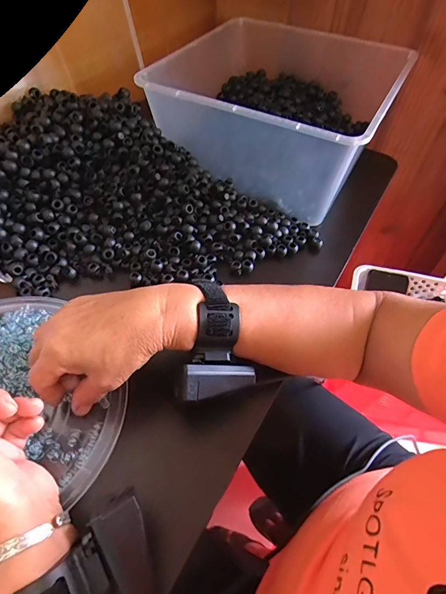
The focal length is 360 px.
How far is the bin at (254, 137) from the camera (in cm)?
53.4
